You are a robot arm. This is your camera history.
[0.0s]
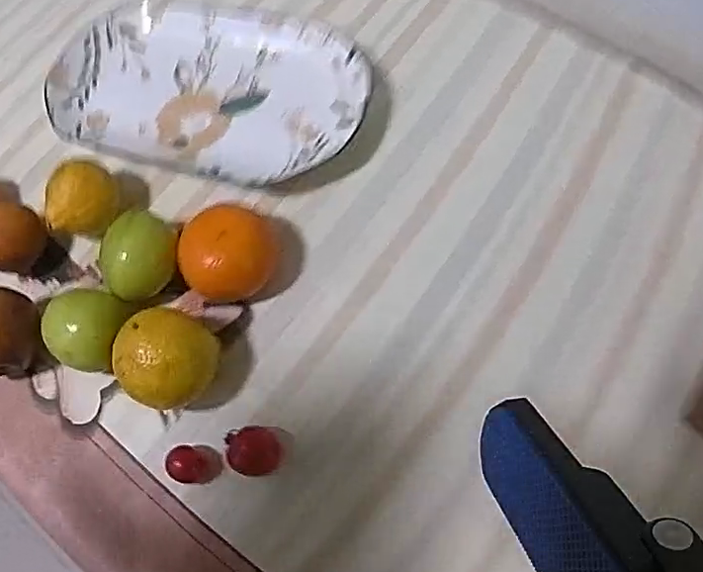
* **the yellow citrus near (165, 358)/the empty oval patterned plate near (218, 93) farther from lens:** The empty oval patterned plate
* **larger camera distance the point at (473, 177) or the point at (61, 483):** The point at (473, 177)
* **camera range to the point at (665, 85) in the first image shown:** 0.459 meters
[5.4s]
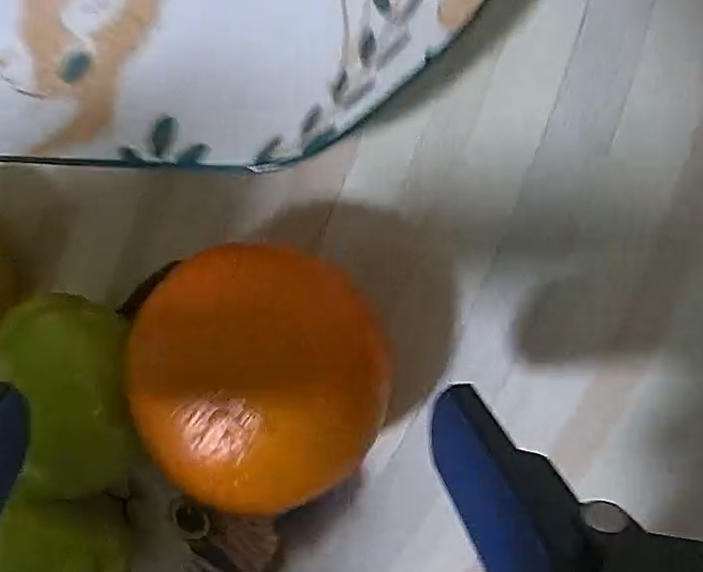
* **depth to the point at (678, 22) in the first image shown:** 0.416 meters
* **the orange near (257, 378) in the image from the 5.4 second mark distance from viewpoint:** 0.124 meters
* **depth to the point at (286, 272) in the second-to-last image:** 0.416 meters
